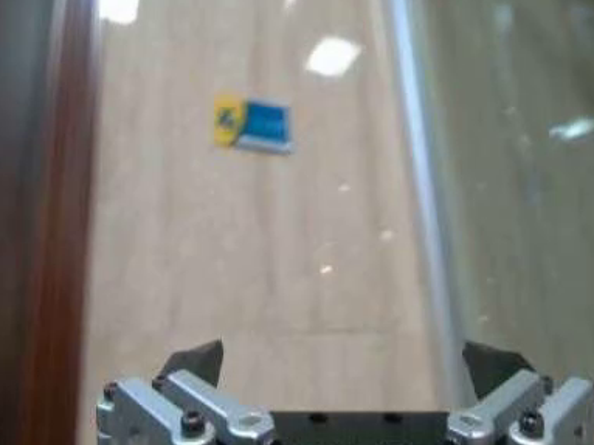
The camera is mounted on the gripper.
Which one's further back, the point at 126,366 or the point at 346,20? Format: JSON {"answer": "point at 346,20"}
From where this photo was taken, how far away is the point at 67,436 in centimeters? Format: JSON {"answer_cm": 54.2}
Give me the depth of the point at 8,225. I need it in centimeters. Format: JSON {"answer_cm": 64.9}
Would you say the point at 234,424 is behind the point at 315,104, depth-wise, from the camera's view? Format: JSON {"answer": false}
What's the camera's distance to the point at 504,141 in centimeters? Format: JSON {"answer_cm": 75.1}
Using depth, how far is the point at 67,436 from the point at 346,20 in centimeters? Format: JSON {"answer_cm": 64.5}
